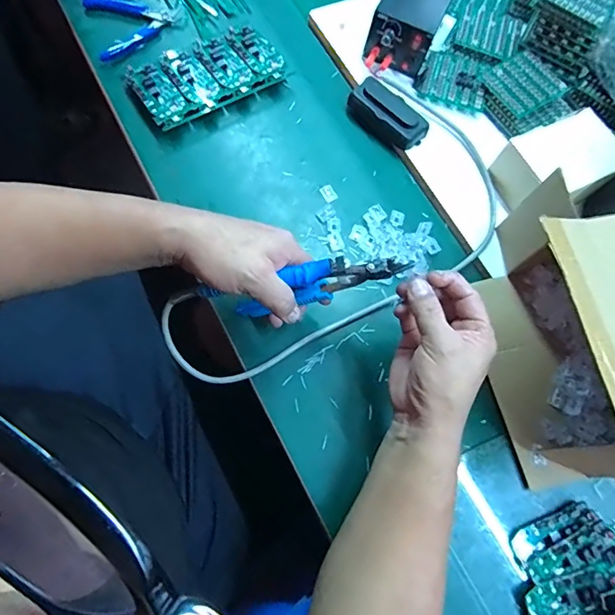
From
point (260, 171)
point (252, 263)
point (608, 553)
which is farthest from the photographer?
point (260, 171)

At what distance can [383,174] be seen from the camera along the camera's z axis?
58.1cm

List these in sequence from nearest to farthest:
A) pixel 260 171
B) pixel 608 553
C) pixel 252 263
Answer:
pixel 252 263
pixel 608 553
pixel 260 171

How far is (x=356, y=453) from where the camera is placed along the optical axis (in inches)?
18.46

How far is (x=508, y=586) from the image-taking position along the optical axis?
44.1 cm

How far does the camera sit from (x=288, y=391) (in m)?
0.48

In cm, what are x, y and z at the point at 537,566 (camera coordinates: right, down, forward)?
(21.6, 24.3, 44.2)

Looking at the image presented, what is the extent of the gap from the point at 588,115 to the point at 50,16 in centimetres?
119.8

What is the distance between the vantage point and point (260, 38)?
23.92 inches

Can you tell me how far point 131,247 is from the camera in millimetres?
371

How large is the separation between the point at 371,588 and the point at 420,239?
0.36 meters

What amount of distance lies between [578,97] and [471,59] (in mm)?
156

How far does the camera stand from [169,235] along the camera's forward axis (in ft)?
1.21

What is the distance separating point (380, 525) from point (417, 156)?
1.415 feet

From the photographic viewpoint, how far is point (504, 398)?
1.647 ft

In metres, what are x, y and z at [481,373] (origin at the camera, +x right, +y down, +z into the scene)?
(0.143, 0.054, 0.383)

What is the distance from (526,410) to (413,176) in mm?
308

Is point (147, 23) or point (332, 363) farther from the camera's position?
point (147, 23)

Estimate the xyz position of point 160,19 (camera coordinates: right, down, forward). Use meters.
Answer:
(-0.203, -0.398, 0.614)

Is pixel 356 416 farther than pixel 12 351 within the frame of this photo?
No

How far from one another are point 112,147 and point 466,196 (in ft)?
3.31

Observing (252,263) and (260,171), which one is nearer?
(252,263)

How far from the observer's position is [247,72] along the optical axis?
0.58m
